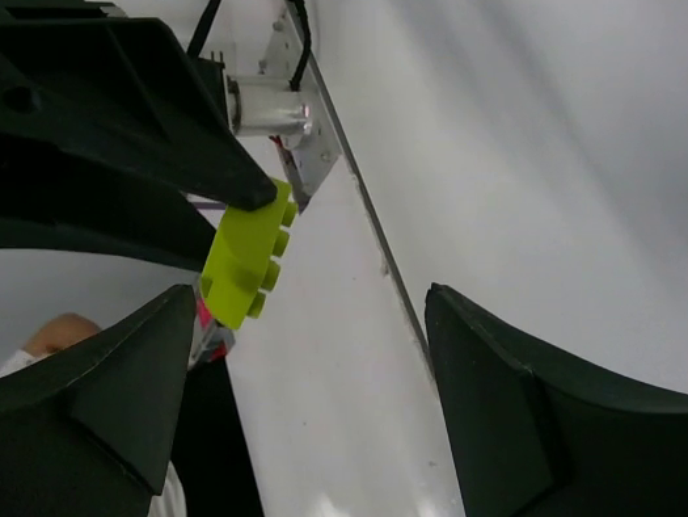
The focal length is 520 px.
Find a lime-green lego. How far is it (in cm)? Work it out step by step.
Location: (240, 267)
Opposite edges: (215, 240), (273, 260)
Size in pixels = √((273 − 215)² + (260 − 240)²) = 61 px
Real size ≈ 2.0 cm
Distance from the camera = focal length × real size ÷ size in pixels = 520 × 2.0 ÷ 61 = 17.0 cm
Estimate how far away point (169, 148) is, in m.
0.166
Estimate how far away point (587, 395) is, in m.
0.070
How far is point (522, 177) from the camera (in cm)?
32.3
